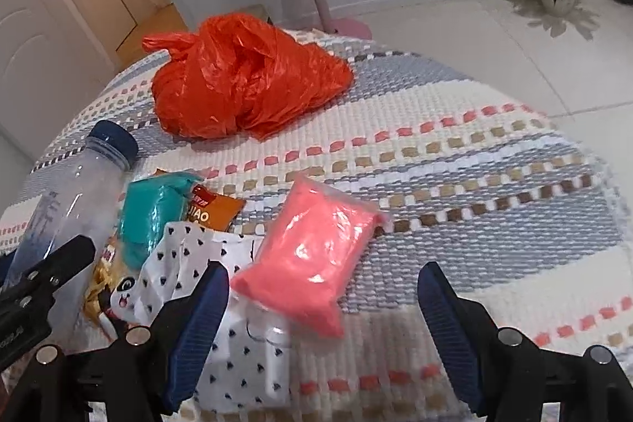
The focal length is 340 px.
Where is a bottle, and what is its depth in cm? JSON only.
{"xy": [68, 208], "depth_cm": 15.9}
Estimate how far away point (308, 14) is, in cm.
157.5
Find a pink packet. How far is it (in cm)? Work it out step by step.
Position in the image: (316, 252)
Endpoints: (282, 315), (344, 193)
Span in pixels = sqrt((344 - 282)^2 + (315 - 193)^2) = 137 px
Real span ≈ 5.7 cm
Depth = focal length * real span / span in pixels = 340 * 5.7 / 137 = 14.1 cm
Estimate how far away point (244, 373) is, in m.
0.129
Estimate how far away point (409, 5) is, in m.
1.546
